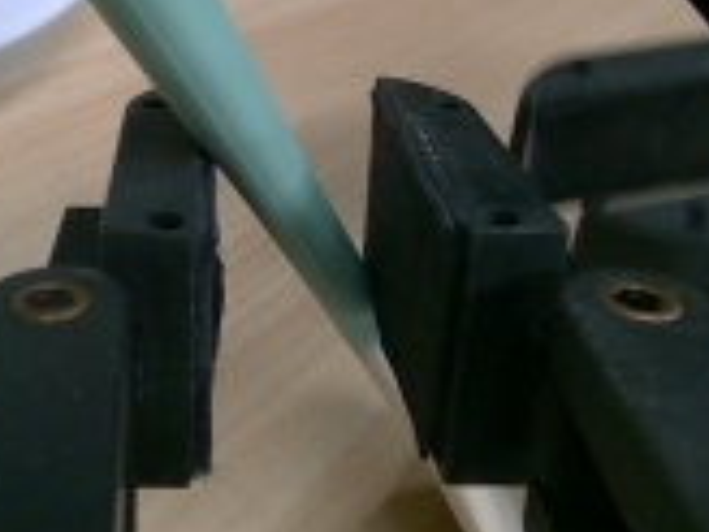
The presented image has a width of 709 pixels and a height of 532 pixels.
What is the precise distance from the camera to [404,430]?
0.185 m

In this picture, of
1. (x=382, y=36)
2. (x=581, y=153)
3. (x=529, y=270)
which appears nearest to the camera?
(x=529, y=270)

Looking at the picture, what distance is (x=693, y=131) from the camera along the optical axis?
0.446 ft

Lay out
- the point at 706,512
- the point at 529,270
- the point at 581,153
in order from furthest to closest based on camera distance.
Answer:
1. the point at 581,153
2. the point at 529,270
3. the point at 706,512

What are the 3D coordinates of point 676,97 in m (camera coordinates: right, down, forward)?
(0.043, -0.023, 0.131)

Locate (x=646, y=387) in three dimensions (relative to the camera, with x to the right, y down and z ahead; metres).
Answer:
(0.019, 0.008, 0.067)

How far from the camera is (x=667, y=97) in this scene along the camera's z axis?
13.1cm

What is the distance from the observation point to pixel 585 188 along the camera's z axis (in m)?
0.138

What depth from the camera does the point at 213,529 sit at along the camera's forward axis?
146 millimetres

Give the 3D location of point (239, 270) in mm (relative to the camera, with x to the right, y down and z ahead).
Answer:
(-22, 1, 175)

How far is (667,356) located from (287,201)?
1.41 inches

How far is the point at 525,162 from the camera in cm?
13.2

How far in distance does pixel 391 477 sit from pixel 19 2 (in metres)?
0.107

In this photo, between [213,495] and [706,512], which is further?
[213,495]

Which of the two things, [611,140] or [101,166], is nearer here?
[611,140]

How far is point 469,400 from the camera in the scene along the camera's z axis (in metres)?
0.086

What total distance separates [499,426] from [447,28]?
0.210 metres

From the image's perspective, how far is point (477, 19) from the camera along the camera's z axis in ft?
0.974

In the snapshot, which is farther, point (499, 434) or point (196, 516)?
point (196, 516)

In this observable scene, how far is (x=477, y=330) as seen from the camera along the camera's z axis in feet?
0.270

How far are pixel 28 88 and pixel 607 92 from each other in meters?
0.097

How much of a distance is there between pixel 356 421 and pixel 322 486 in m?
0.017
